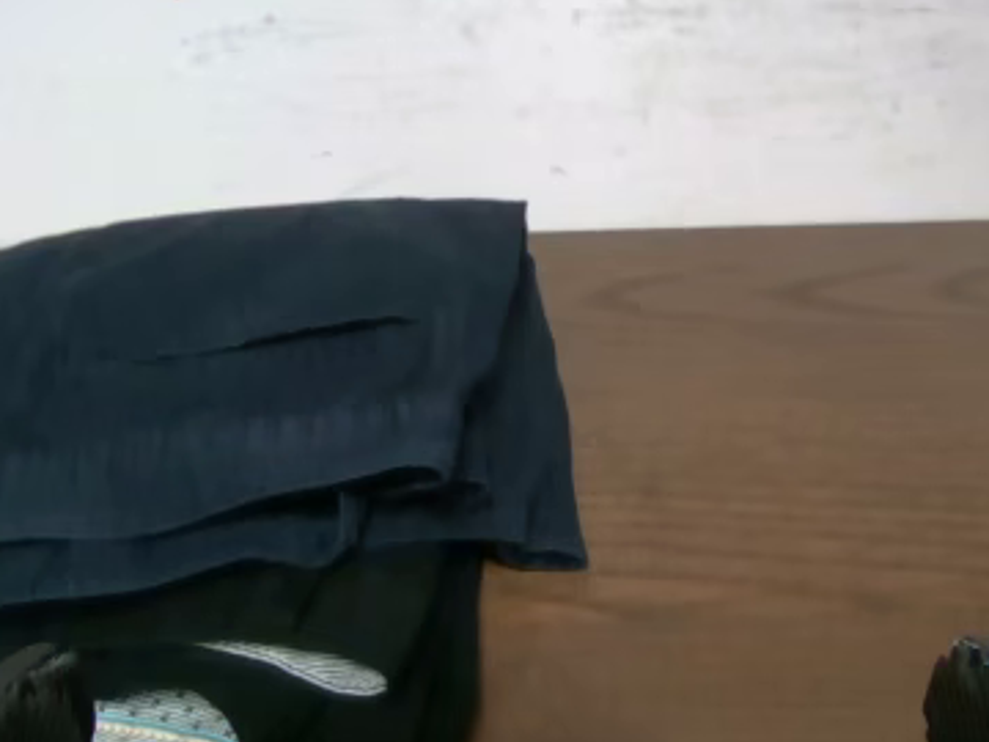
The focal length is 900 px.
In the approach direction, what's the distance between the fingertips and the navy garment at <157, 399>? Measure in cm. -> Looks like 20.6 cm.
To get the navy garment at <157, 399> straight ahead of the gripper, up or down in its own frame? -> Move the gripper down.
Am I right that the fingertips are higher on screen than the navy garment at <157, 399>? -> No.
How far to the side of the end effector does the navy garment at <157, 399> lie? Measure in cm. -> 12.5 cm left.
